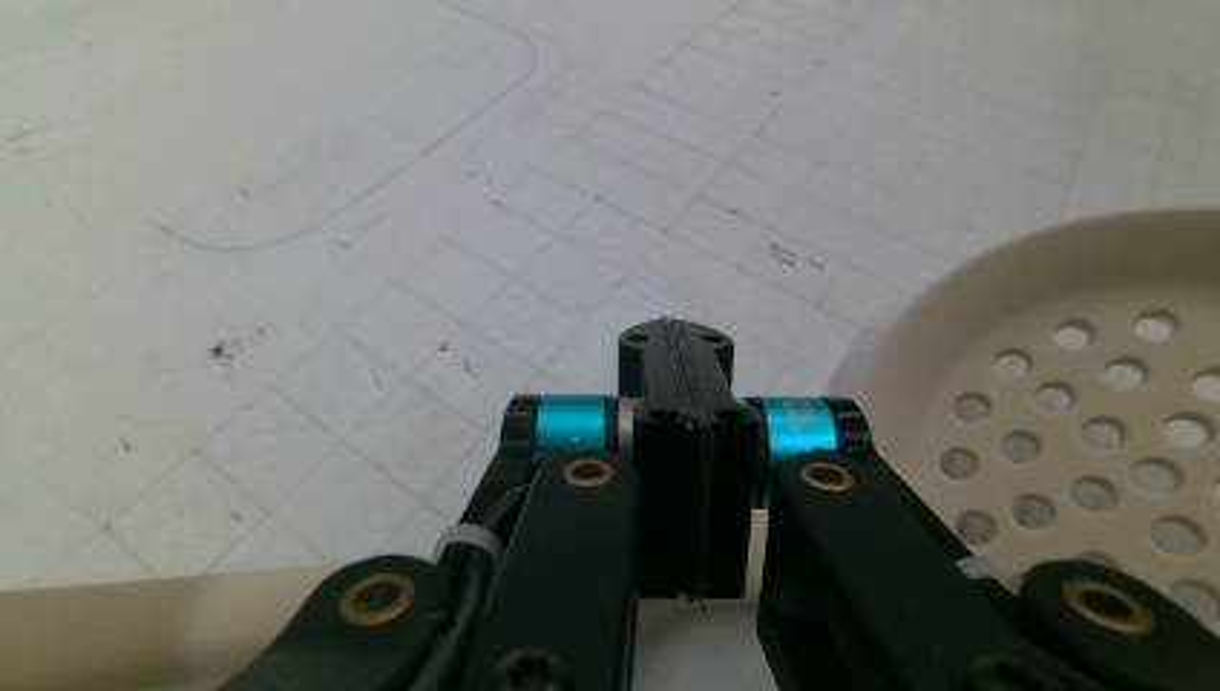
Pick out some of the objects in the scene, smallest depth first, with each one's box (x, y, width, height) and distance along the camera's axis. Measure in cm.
- beige plastic tray: [0, 567, 334, 124]; 10.2 cm
- beige perforated plastic basket: [857, 210, 363, 423]; 13.4 cm

